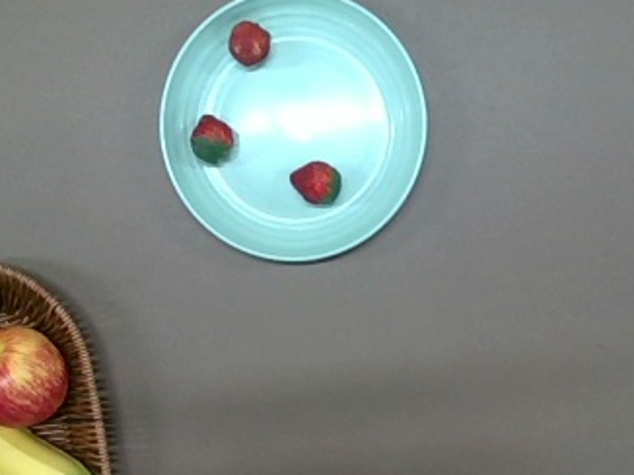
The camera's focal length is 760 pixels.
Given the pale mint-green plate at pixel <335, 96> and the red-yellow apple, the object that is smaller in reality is the red-yellow apple.
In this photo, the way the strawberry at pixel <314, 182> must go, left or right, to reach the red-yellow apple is left.
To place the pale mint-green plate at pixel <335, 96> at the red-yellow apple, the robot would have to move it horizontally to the left in the image.
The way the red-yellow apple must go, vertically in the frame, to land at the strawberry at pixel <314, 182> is up.
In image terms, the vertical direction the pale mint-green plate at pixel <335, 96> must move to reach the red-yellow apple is down.
